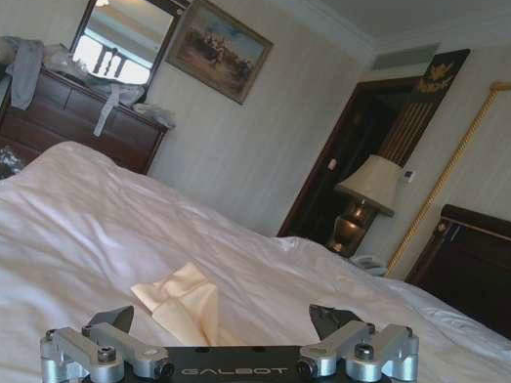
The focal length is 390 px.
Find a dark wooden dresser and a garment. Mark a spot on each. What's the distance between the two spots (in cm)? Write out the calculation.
Dark wooden dresser: at (64, 109), depth ≈ 284.5 cm
Garment: at (25, 67), depth ≈ 267.0 cm
Offset in the image plane ≈ 32.6 cm
Depth offset = 284.5 - 267.0 = 17.5 cm
Distance = √(offset in the image plane² + depth offset²) = √(32.6² + 17.5²) = 37.0 cm
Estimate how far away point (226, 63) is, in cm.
346.8
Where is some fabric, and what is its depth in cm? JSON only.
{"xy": [47, 249], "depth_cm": 52.1}
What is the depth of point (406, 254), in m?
2.442
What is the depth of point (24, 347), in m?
0.309
